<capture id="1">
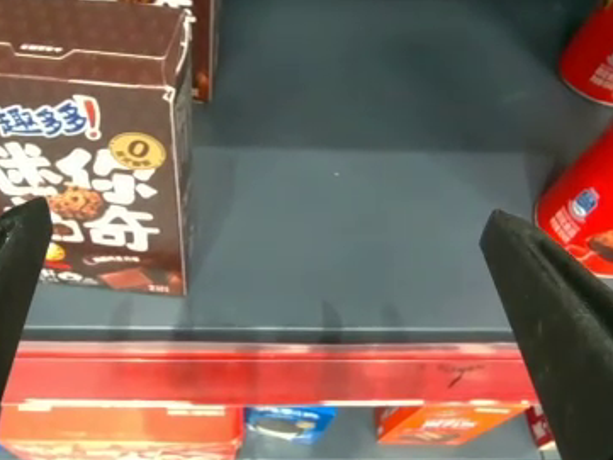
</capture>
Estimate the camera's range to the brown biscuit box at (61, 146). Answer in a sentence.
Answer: Its depth is about 19.8 cm.
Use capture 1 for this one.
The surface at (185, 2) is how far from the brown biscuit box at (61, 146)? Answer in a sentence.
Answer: It comes to 17.1 cm.
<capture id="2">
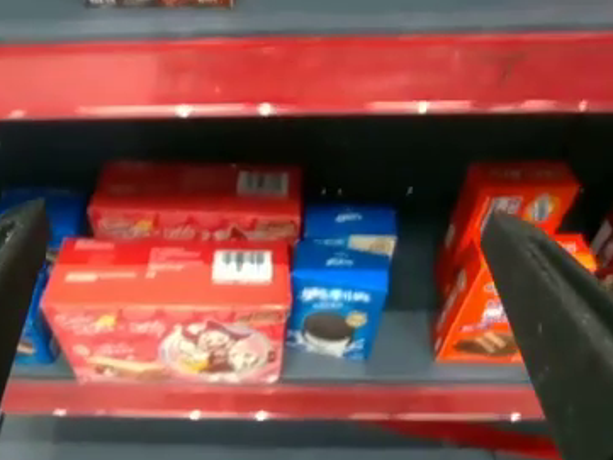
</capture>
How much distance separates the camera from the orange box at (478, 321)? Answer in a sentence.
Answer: The depth is 61.1 cm.
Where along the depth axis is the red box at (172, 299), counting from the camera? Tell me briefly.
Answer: Somewhere near 51.6 cm.
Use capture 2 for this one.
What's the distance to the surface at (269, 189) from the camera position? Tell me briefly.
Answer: Somewhere near 63.0 cm.
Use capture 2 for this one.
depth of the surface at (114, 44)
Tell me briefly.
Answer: About 30.3 cm.
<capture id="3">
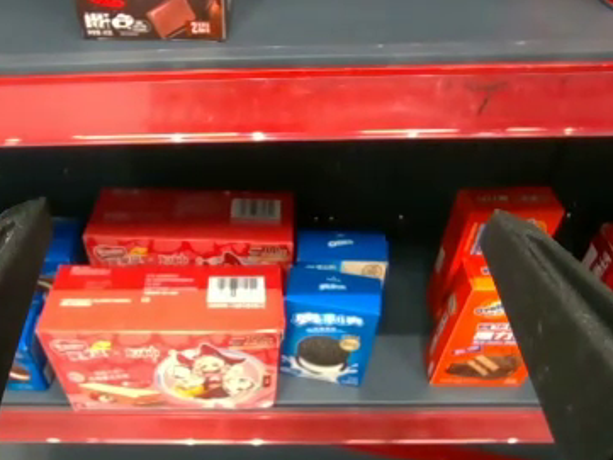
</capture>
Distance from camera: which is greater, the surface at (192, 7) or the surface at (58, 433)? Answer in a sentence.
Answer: The surface at (58, 433) is the farther one.
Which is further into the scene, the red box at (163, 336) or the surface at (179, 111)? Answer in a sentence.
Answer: The red box at (163, 336) is farther.
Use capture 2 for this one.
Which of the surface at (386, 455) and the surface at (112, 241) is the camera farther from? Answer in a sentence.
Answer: It's the surface at (386, 455).
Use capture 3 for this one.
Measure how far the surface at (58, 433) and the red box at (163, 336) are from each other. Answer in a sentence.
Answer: I'd say 22.4 cm.
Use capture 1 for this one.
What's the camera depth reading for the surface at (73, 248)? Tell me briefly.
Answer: Approximately 25.7 cm.
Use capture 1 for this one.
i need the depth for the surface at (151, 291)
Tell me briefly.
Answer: 29.3 cm from the camera.
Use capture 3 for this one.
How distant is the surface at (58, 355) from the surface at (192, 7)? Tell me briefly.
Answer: Roughly 37.8 cm in a straight line.
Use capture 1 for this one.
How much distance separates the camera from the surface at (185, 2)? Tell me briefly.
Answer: Roughly 33.1 cm.
